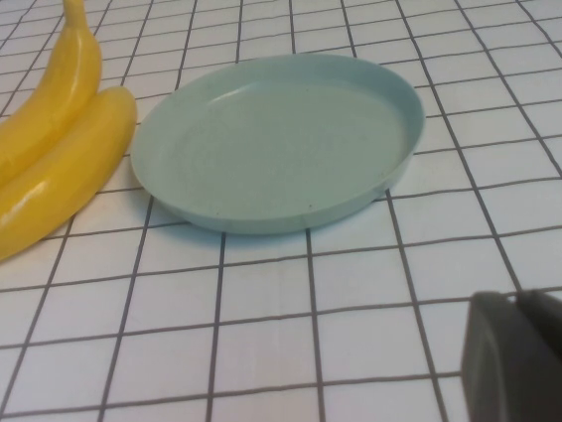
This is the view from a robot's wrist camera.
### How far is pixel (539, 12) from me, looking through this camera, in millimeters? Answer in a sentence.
I'd say 510 millimeters.

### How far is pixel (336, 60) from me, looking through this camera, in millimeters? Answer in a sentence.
I'd say 454 millimeters.

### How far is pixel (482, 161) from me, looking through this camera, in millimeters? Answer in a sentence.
I'd say 365 millimeters.

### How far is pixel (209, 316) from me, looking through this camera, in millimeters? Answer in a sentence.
I'd say 298 millimeters.

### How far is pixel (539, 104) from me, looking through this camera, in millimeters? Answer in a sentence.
I'd say 404 millimeters.

